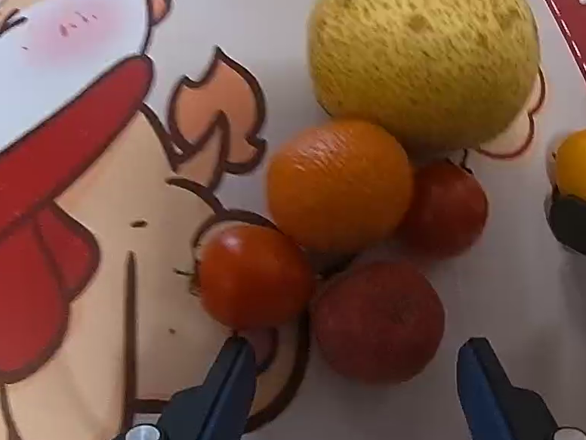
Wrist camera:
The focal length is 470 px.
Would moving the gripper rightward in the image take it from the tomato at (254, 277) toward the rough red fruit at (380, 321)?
Yes
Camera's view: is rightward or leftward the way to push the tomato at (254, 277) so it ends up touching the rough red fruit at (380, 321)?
Rightward
